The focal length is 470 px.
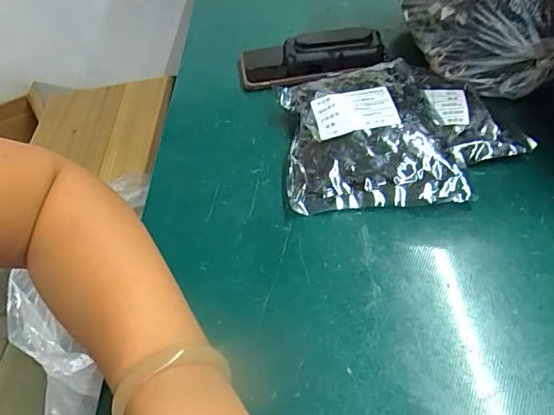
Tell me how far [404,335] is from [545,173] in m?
0.195

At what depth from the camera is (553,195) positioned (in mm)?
368

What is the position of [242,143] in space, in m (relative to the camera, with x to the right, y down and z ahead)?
(-0.033, -0.060, 0.448)

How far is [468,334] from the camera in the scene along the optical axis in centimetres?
29.7

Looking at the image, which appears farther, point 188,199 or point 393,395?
point 188,199

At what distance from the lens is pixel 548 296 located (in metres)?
0.308

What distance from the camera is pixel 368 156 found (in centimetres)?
38.9

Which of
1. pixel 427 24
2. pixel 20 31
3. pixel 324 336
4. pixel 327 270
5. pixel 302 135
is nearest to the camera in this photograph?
pixel 324 336

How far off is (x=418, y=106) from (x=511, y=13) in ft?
0.372

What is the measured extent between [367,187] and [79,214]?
21.5 cm

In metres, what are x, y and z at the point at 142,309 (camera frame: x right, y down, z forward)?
(-0.073, 0.055, 0.256)

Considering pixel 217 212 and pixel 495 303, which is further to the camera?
pixel 217 212

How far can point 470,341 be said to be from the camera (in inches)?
11.55

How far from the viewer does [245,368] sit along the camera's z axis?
0.293 m

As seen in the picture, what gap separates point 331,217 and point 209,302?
11.7cm

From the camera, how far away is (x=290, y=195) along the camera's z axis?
1.281ft

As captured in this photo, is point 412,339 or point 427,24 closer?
point 412,339

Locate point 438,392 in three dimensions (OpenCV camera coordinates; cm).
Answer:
(9.4, 10.7, 27.3)

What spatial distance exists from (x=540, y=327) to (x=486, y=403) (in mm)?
65

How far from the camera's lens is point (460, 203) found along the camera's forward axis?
36.5 centimetres

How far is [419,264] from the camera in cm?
33.5

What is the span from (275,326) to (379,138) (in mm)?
181

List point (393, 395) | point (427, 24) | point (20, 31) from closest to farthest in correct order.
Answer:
point (393, 395), point (427, 24), point (20, 31)
